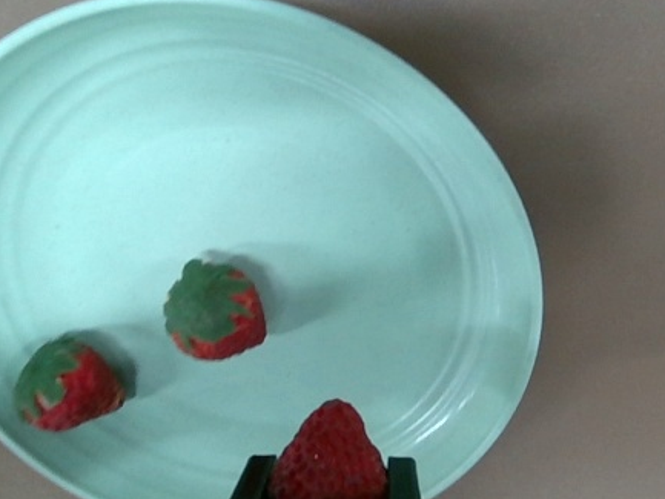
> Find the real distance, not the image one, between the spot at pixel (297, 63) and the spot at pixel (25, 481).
Approx. 21.9 cm
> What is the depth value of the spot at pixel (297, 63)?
Approx. 17.0 cm
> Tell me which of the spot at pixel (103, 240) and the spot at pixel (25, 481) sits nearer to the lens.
The spot at pixel (103, 240)
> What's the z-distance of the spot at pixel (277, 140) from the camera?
Approx. 18.6 cm
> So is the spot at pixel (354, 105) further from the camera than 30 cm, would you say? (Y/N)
N
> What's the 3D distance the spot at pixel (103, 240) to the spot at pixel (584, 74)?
Approx. 16.3 cm
